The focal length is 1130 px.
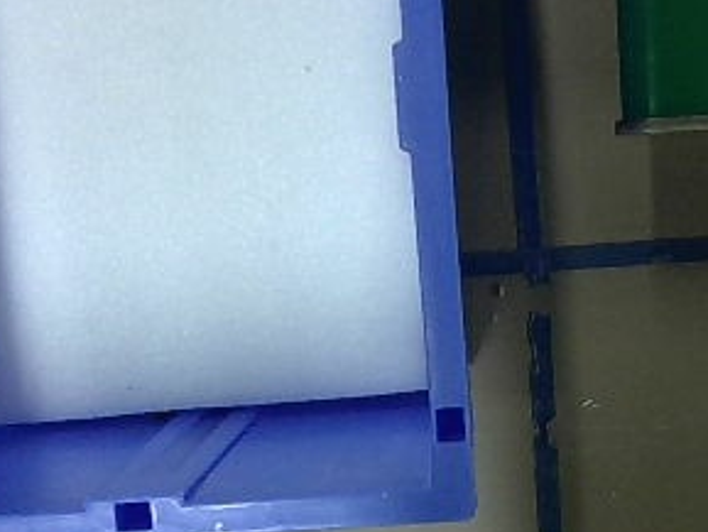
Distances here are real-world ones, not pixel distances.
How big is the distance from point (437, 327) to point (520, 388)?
0.14 meters

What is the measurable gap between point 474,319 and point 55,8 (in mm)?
194

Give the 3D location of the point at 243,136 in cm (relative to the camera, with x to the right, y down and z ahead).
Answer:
(-4.0, -4.7, 43.3)

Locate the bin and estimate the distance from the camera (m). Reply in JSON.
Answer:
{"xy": [432, 150], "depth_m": 0.323}

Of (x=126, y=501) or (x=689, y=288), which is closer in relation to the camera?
(x=126, y=501)

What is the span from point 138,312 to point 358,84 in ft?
0.39

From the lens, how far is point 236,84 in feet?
1.42

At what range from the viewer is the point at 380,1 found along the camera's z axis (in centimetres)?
42.5

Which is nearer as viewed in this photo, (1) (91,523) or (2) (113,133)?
(1) (91,523)

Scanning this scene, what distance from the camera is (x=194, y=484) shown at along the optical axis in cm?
35.3

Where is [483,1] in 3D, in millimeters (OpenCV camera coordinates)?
(51, -103, 451)

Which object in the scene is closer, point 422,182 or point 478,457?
point 422,182

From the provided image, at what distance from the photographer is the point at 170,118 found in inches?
17.12

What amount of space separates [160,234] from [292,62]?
0.08 m

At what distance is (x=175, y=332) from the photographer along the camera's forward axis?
0.44 metres

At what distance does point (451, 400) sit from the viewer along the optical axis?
330 millimetres

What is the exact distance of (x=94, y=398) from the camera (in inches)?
17.39

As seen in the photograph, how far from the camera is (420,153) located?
324 millimetres
